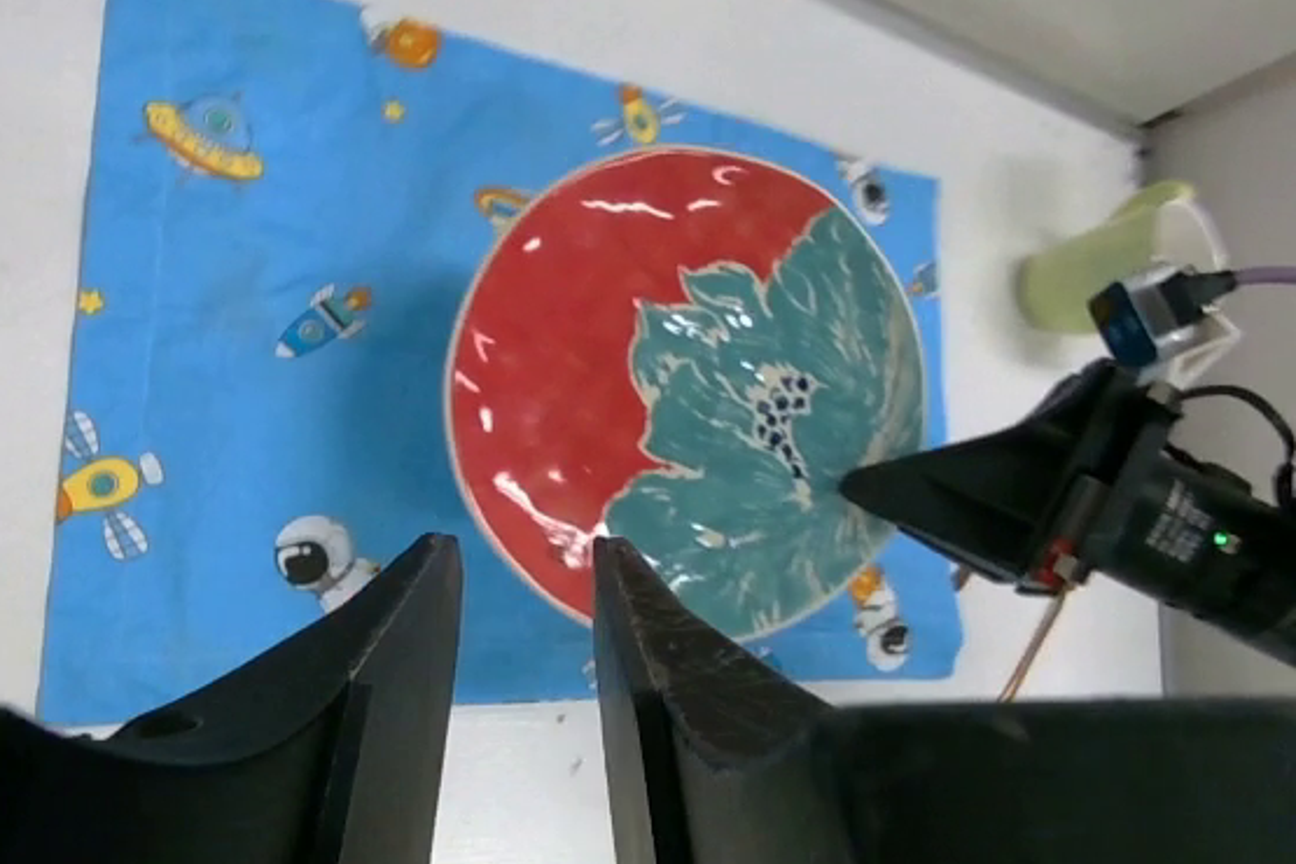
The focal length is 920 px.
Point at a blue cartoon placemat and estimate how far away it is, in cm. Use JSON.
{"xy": [318, 162], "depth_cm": 45.2}
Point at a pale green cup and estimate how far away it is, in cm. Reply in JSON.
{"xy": [1159, 225], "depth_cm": 61.0}
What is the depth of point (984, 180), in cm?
70.3
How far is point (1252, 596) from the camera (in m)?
0.355
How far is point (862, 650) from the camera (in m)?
0.587
